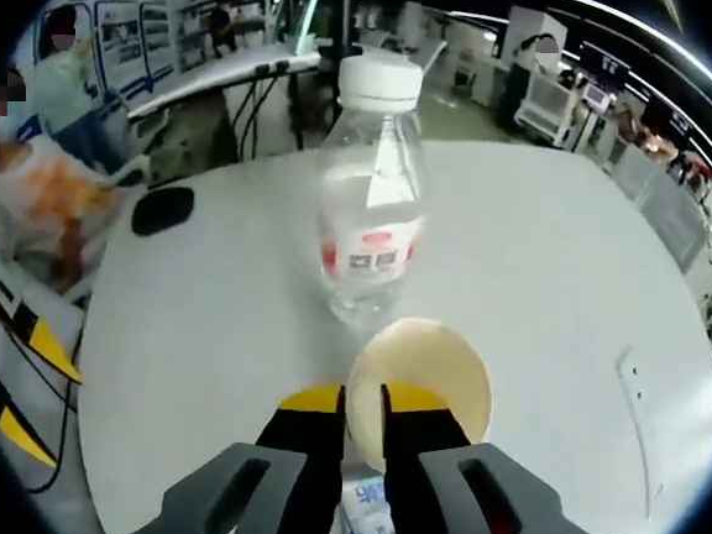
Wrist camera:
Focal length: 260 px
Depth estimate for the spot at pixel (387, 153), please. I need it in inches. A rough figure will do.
4 in
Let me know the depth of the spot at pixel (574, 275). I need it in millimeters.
241 mm
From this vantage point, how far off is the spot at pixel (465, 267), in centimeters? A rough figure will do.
24 cm
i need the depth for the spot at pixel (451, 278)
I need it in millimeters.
231 mm
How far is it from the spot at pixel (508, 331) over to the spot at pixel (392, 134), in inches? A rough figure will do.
8 in
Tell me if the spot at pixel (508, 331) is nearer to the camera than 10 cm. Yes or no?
No
